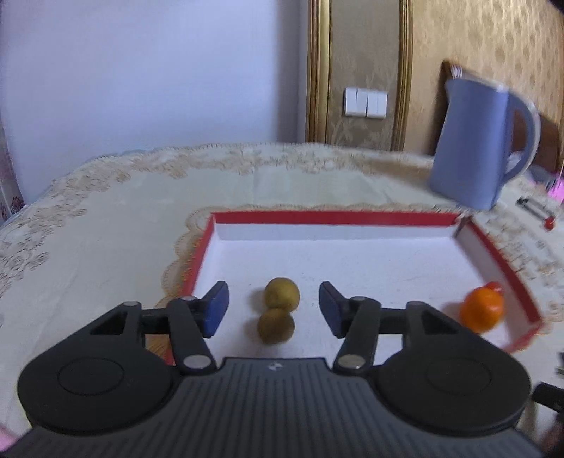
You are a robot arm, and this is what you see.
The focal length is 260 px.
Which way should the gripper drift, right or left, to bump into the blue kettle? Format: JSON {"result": "right"}
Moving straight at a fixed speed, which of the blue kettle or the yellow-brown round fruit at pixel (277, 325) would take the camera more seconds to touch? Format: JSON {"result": "the blue kettle"}
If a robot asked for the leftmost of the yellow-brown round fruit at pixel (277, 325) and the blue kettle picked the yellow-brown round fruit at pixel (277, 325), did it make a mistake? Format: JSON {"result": "no"}
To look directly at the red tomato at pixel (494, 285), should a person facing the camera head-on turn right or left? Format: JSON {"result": "left"}
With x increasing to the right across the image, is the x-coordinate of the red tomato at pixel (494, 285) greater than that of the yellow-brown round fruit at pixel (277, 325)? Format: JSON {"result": "yes"}
